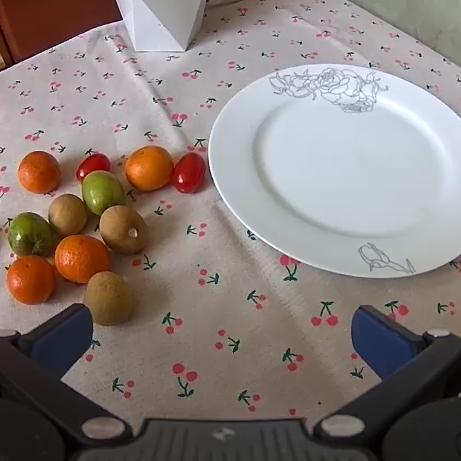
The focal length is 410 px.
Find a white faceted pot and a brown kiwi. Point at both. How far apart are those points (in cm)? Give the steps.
White faceted pot: at (162, 14), depth ≈ 35.6 cm
Brown kiwi: at (123, 228), depth ≈ 23.1 cm
Difference across the image ≈ 19.9 cm
Depth difference = 35.6 - 23.1 = 12.5 cm
Total distance = √(difference across the image² + depth difference²) = √(19.9² + 12.5²) = 23.5 cm
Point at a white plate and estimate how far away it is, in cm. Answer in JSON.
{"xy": [347, 167], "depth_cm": 27.5}
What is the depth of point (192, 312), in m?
0.22
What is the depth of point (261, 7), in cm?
45.4
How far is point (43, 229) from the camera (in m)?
0.24
